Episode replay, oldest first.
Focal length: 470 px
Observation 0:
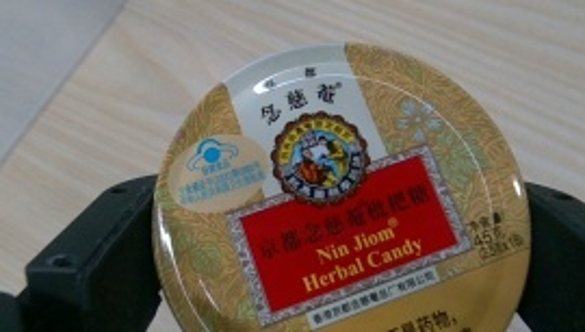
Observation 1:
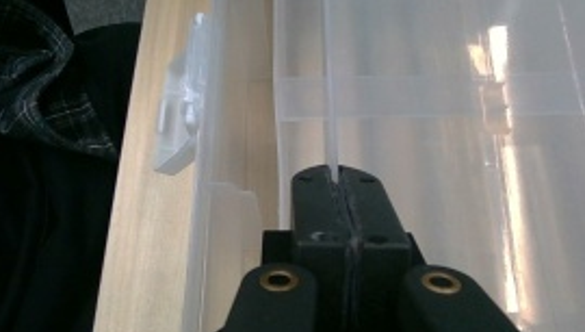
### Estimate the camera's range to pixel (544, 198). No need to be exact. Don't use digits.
Two hundred fifty-three millimetres.

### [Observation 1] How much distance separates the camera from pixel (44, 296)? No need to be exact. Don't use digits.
Three hundred twenty-seven millimetres.

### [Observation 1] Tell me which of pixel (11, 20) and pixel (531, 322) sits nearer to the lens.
Pixel (531, 322).

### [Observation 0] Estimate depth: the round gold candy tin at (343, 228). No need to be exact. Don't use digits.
Eighty-one millimetres.

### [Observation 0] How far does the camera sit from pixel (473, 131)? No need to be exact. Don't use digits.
Eighty-seven millimetres.

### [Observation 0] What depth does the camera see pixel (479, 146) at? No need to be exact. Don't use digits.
Eighty-six millimetres.

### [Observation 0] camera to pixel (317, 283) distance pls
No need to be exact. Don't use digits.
Seventy-nine millimetres.

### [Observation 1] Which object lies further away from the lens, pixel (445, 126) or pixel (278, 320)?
Pixel (445, 126).

